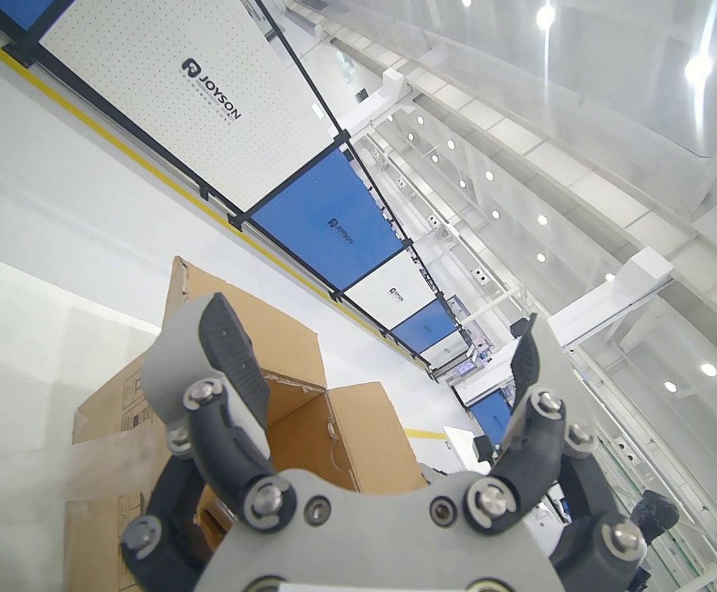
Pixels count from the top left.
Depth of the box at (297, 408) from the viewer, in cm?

55.4 cm.

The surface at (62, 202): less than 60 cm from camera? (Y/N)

N.

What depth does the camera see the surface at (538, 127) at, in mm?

5540 mm.

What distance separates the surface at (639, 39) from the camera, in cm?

327.6 cm.

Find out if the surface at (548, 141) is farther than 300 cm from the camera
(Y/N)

Y.

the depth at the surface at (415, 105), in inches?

305.3 in.

